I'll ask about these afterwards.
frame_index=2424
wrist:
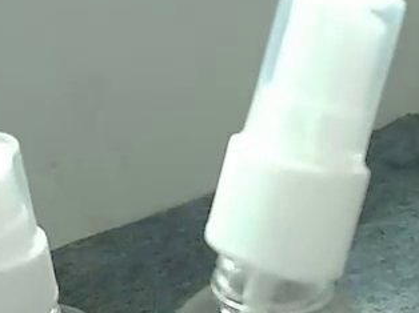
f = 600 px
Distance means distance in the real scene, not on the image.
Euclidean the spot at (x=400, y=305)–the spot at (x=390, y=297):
0.7 centimetres.
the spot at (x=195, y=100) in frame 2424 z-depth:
38.4 centimetres.
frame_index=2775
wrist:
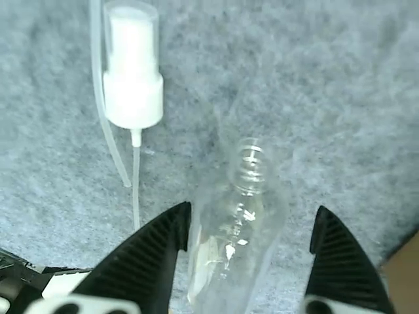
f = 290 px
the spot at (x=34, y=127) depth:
15.3 centimetres.
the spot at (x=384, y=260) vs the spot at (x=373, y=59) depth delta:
6.4 centimetres.
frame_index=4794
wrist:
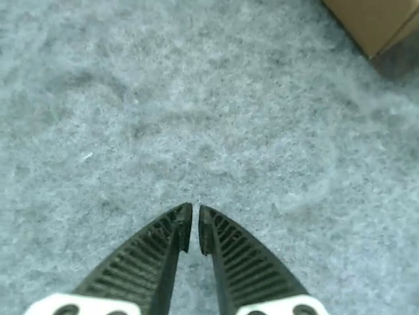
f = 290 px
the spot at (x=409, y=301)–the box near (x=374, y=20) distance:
12.0 centimetres.
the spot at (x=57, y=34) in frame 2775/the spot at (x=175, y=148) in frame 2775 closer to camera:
The spot at (x=57, y=34) in frame 2775.
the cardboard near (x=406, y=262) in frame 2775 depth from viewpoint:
14.7 centimetres.
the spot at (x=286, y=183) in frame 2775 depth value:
14.6 centimetres.
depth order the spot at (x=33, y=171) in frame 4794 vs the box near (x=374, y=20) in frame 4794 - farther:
The spot at (x=33, y=171) in frame 4794.
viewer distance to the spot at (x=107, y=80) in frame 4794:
15.0 centimetres.
